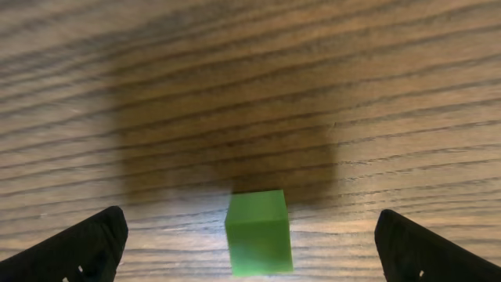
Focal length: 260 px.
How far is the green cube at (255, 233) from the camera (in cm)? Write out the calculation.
True size: about 2.6 cm
Edges: (226, 236), (289, 230)
Size in the image = sqrt((289 - 226)^2 + (236 - 230)^2) = 63 px
Distance = focal length * true size / size in the image = 260 * 2.6 / 63 = 10.7 cm
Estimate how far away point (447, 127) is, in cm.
12.3
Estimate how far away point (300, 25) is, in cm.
11.6
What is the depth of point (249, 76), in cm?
12.1
